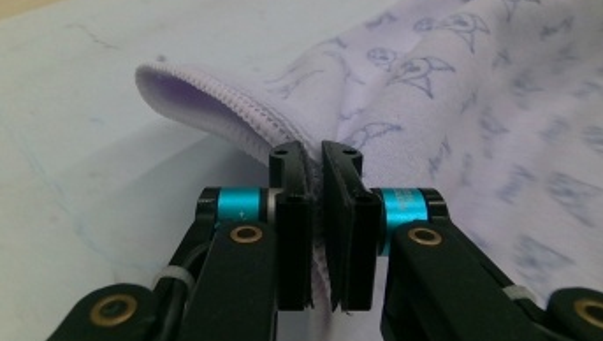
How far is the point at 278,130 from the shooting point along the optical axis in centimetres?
11.9

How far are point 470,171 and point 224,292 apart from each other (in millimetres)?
172

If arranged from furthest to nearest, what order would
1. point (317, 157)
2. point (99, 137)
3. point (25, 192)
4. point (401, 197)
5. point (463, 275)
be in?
point (99, 137), point (25, 192), point (317, 157), point (401, 197), point (463, 275)

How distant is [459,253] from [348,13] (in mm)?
256

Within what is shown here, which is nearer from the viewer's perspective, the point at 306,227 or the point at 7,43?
the point at 306,227

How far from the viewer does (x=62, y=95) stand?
7.75 inches

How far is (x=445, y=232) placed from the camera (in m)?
0.075

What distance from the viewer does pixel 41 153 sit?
175mm

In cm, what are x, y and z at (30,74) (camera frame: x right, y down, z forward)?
(-15.4, -5.4, 20.2)

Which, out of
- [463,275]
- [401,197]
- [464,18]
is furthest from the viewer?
[464,18]

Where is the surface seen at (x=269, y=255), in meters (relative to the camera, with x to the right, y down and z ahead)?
(-0.006, 0.015, 0.065)

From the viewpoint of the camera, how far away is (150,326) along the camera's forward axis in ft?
0.173

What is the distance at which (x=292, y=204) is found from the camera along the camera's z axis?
80 millimetres

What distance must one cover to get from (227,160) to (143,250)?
59 millimetres

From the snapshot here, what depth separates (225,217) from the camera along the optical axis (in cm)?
8.5

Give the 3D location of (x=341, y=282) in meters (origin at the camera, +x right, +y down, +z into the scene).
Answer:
(0.009, 0.025, 0.086)

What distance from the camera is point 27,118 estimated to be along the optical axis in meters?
0.185

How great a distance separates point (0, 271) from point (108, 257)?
40 mm

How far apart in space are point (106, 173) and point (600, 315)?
0.589 ft

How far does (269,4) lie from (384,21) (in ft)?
0.281

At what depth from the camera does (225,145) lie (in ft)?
0.642

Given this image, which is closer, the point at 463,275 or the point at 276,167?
the point at 463,275

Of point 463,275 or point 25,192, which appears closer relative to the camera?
point 463,275
